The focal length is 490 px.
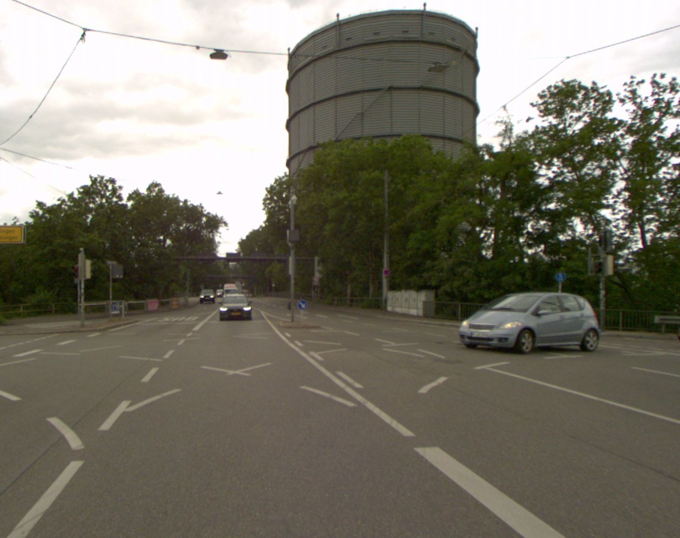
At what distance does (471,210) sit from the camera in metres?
29.5

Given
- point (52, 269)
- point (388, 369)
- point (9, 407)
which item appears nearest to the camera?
point (9, 407)

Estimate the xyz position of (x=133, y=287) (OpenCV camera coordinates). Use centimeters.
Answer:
(-2023, 172, 4485)

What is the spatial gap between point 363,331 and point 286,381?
38.5 ft

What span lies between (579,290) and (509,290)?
5167mm

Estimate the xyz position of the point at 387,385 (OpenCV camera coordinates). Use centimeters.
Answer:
(73, 198, 852)

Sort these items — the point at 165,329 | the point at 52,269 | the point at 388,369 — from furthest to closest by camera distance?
1. the point at 52,269
2. the point at 165,329
3. the point at 388,369

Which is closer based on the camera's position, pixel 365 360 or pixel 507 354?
pixel 365 360

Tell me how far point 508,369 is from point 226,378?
5.82m

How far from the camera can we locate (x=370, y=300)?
139 ft

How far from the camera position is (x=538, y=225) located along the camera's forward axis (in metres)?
37.7

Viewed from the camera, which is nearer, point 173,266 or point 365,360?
point 365,360

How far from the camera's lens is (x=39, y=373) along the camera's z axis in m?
9.31

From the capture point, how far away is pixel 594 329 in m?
14.3

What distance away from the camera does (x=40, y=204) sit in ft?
115

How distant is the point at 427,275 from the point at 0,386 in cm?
2520

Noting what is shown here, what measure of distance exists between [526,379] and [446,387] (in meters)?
2.21

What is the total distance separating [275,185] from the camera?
5962 cm

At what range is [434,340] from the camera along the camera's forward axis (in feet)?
56.2

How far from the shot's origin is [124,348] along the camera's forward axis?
13.7 meters

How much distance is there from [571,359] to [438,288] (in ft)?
64.1

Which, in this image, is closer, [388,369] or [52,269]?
[388,369]

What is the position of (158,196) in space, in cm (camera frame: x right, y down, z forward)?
(-1909, -751, 4878)
